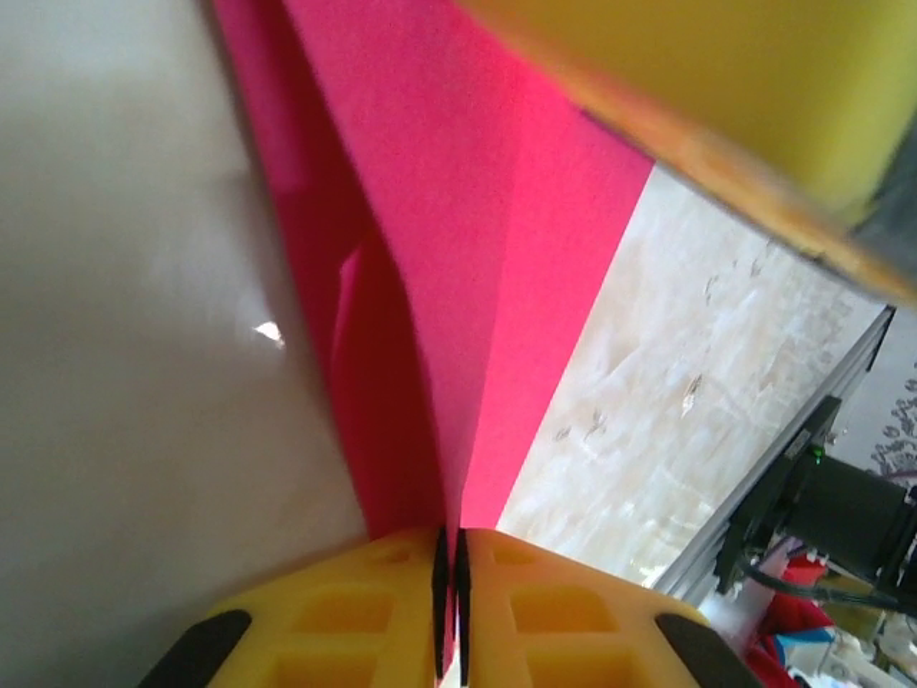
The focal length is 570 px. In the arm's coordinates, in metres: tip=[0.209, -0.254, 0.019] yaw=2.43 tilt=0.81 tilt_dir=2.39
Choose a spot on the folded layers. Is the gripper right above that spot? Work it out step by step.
Folded layers: at (430, 260)
Going straight down, the gripper lands at: (424, 532)
Gap right in the image ≈ 0.001 m
Gap up in the image ≈ 0.050 m
Image right, in the arm's axes = (cos(yaw), sin(yaw)) = (cos(2.43), sin(2.43)) = (-0.757, 0.653)
Image up, in the arm's axes = (-sin(yaw), cos(yaw)) = (-0.653, -0.757)
Move = gap right × image right + gap up × image up = 0.001 × (-0.757, 0.653) + 0.050 × (-0.653, -0.757) = (-0.033, -0.037) m
Goal = tip + move = (0.209, -0.254) + (-0.033, -0.037) = (0.176, -0.291) m
Length of the move = √((-0.033)² + (-0.037)²) = 0.050 m
Lined up (within 0.02 m)? 0.050 ≥ 0.02, so no
